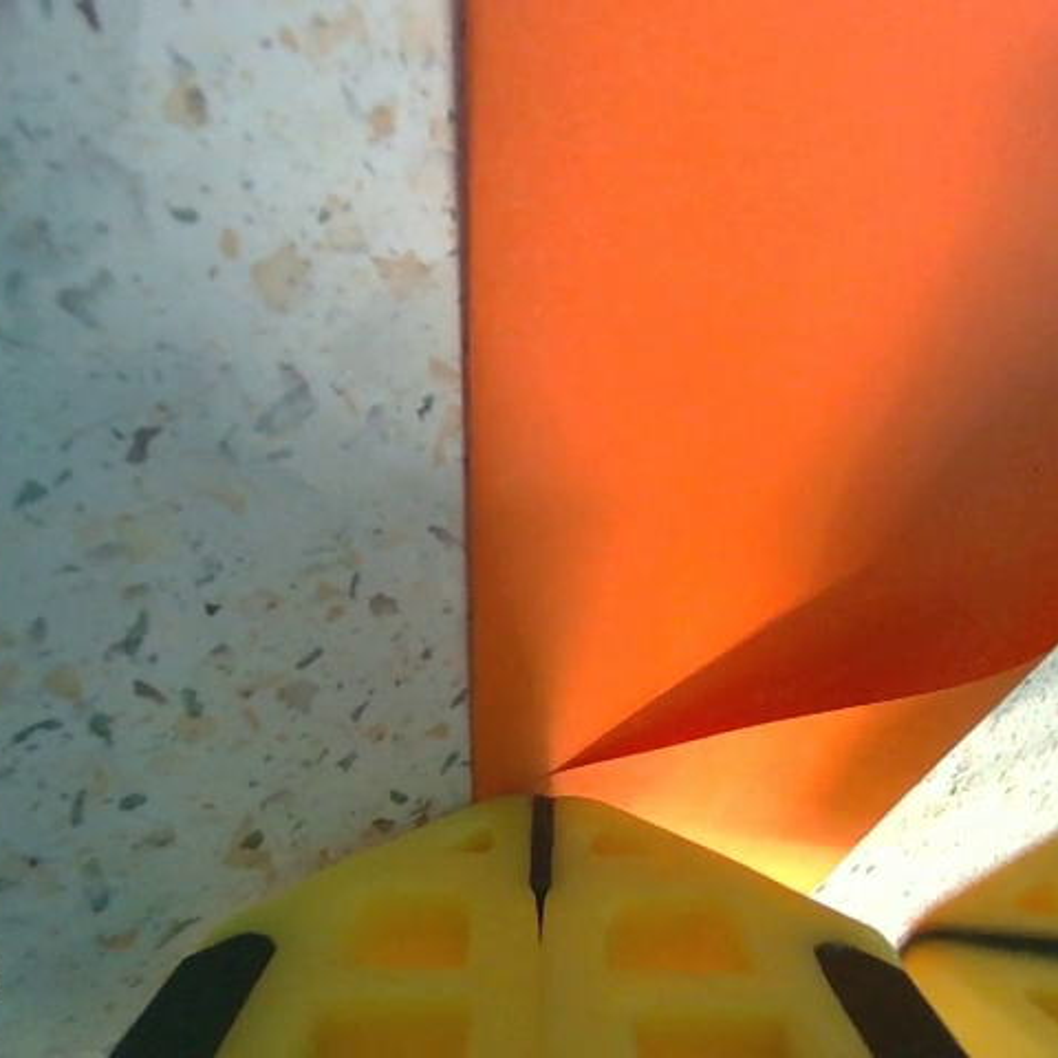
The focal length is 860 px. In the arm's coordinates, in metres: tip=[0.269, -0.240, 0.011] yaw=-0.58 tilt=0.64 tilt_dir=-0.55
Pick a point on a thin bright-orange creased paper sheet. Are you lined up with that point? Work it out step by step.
Thin bright-orange creased paper sheet: pixel (774, 230)
Where the gripper would land, going straight down: (530, 829)
Offset right in the image ≈ 0.029 m
Offset up in the image ≈ 0.061 m
Image right, in the arm's axes = (cos(yaw), sin(yaw)) = (cos(-0.58), sin(-0.58)) = (0.836, -0.548)
Image up, in the arm's axes = (-sin(yaw), cos(yaw)) = (0.548, 0.836)
Move = offset right · image right + offset up · image up = 0.029 · (0.836, -0.548) + 0.061 · (0.548, 0.836) = (0.058, 0.035) m
Goal = tip + move = (0.269, -0.240) + (0.058, 0.035) = (0.327, -0.205) m
Distance to move = √(0.058² + 0.035²) = 0.068 m
Lined up (within 0.02 m)? 0.068 ≥ 0.02, so no
